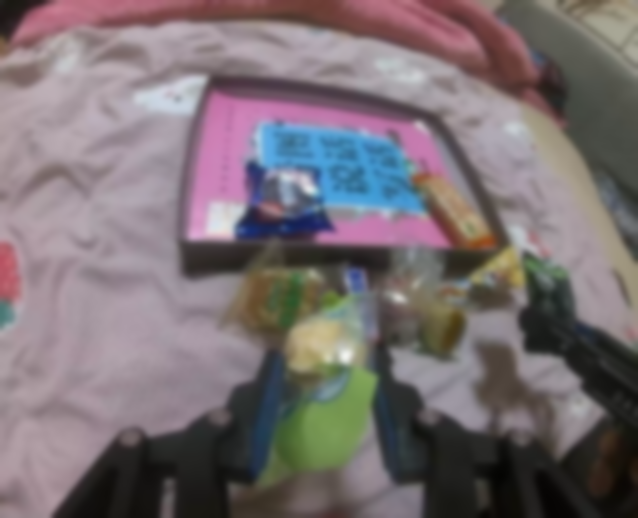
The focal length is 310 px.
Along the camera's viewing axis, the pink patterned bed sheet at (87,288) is 15.6 cm out.
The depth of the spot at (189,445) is 6.2 cm.
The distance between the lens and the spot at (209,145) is 26.1 cm.
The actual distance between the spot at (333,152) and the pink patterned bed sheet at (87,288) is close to 25.3 cm.
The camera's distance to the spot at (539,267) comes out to 17.7 cm.
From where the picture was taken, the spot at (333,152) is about 30.2 cm away.
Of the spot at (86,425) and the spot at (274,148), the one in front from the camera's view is the spot at (86,425).
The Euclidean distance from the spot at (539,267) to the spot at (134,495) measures 24.5 cm.
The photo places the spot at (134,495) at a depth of 4.4 cm.
